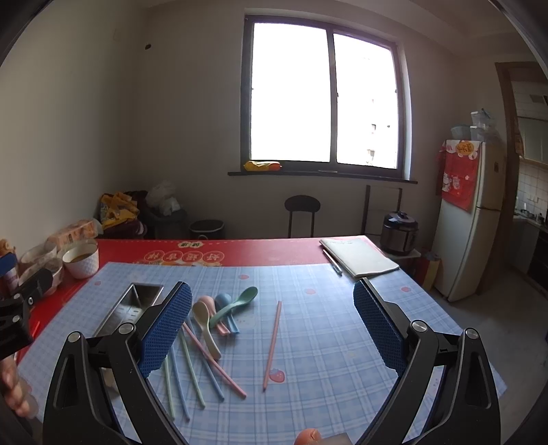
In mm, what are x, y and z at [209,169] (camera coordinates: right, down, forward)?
(-420, -400, 1382)

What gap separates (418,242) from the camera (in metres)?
1.67

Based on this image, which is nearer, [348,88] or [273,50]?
[273,50]

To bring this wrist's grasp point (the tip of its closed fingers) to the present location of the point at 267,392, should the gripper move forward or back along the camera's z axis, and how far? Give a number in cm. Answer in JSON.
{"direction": "forward", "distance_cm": 11.4}

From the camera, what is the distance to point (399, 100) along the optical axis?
137.3cm

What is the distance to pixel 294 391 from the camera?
24.4cm

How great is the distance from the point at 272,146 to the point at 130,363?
62.67 inches

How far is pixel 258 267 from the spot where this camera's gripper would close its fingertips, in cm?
48.6

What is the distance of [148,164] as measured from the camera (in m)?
1.32

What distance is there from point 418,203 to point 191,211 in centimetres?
190.1

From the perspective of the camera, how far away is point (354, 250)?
2.232 feet

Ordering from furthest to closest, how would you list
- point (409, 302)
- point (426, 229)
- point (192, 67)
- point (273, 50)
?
point (426, 229) > point (273, 50) > point (192, 67) > point (409, 302)

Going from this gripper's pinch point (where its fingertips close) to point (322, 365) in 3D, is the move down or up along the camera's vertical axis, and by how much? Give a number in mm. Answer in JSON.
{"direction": "down", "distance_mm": 191}

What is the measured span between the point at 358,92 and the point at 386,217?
3.445ft

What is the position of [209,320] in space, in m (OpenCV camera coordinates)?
(-0.120, 0.184, 0.376)

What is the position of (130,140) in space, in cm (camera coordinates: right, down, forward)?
(-105.4, -65.4, 124.5)

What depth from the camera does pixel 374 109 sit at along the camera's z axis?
4.730 feet

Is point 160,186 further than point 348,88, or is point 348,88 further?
point 348,88

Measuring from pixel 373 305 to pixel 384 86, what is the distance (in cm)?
205.4

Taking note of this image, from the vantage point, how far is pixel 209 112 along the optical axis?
1265 mm

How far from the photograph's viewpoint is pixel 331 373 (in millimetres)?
270

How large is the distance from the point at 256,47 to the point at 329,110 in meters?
0.79

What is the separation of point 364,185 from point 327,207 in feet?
1.13

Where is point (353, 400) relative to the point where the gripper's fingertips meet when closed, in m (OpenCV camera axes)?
(0.121, 0.217, 0.085)

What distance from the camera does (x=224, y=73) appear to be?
46.37 inches

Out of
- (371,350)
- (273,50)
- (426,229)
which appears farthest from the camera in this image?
(426,229)

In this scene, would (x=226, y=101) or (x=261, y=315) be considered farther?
(x=226, y=101)
